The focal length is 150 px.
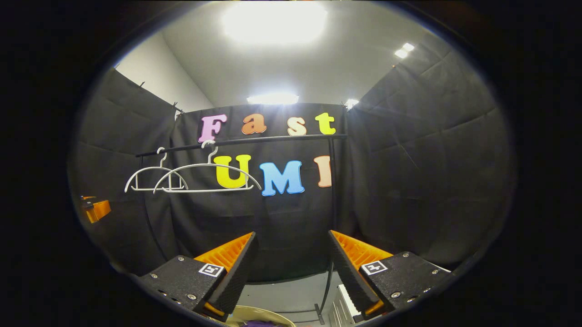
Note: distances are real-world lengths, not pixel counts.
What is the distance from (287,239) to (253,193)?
509mm

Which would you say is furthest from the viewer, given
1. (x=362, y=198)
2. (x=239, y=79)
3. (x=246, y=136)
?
(x=239, y=79)

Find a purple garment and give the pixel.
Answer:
[259,324]

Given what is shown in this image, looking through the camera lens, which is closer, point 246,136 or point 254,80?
point 246,136

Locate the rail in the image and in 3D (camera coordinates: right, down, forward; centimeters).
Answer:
(240,141), at (-16.6, -9.4, 44.8)

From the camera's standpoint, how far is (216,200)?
100.6 centimetres

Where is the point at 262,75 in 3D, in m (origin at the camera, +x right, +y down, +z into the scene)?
(-0.501, -1.761, 1.961)

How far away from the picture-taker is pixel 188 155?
42.50 inches

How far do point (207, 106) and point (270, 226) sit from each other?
9.258 feet

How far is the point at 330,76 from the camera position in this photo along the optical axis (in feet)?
6.748

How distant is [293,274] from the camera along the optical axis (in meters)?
1.041

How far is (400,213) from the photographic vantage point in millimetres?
634

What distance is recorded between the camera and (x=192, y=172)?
1.040 meters

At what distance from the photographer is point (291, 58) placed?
160.0 centimetres

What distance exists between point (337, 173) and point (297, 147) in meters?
0.426

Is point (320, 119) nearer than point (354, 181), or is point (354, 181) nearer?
point (354, 181)

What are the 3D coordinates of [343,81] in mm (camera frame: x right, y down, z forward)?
(985, -1830, 2170)

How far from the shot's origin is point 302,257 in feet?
3.465

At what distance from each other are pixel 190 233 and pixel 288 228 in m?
0.852
